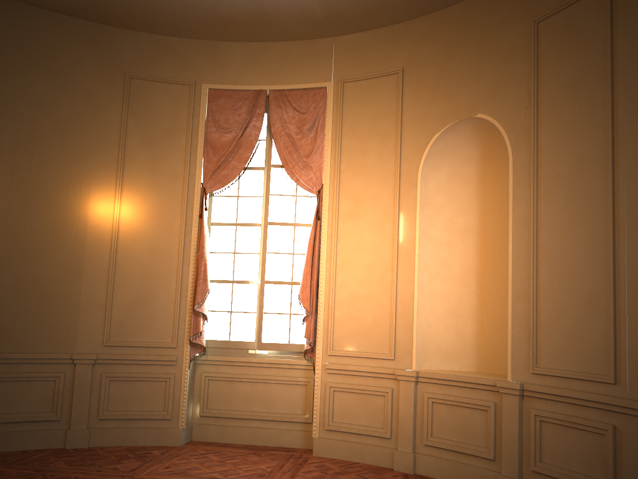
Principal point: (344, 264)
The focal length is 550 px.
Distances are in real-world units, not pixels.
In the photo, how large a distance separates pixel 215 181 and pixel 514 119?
3039 mm

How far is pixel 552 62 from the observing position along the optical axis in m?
4.28

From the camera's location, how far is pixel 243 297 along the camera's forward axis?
19.3 feet

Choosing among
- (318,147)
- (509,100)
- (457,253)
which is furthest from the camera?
(318,147)

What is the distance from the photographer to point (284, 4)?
5.24 metres

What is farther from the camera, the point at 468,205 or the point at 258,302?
the point at 258,302

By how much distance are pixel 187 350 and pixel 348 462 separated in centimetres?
195

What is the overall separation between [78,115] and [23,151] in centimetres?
63

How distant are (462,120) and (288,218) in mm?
2048

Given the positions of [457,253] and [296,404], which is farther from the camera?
[296,404]

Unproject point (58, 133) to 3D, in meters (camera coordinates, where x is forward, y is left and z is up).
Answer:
(5.46, 2.82, 1.30)

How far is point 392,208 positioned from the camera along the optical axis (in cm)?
529

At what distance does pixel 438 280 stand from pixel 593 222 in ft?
5.46

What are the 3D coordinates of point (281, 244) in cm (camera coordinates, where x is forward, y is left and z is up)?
(582, 67, 21)

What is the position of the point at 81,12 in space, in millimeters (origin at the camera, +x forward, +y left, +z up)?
(5524, 2631, 2519)

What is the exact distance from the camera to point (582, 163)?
3962 millimetres

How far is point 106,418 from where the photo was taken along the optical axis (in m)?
5.40

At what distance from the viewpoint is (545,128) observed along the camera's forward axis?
4284mm

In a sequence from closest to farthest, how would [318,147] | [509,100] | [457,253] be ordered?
[509,100] < [457,253] < [318,147]

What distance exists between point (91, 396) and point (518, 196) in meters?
4.39

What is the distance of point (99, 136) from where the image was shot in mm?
5623

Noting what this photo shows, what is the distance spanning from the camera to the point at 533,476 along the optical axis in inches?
161
